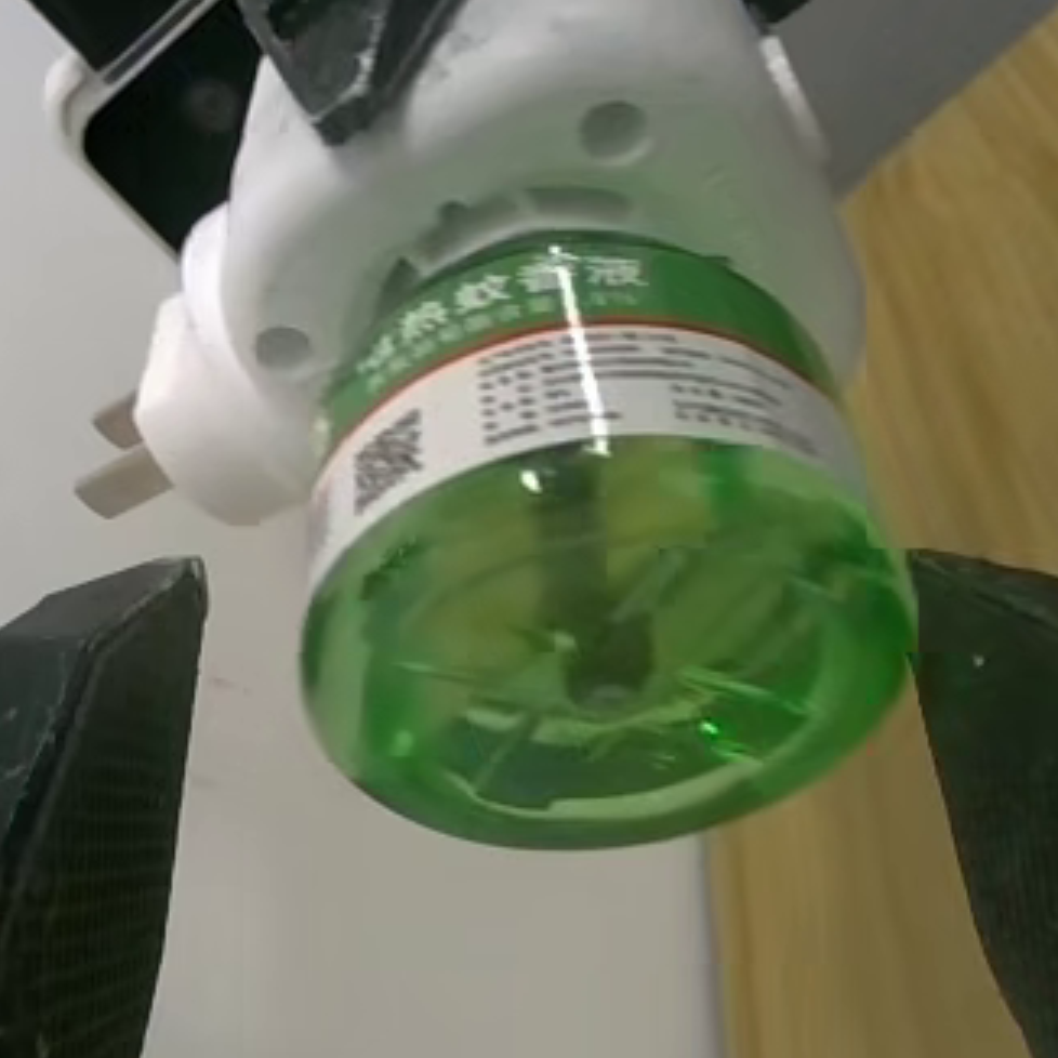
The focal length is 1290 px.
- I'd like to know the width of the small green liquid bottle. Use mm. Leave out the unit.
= 38
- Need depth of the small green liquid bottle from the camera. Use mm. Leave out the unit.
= 86
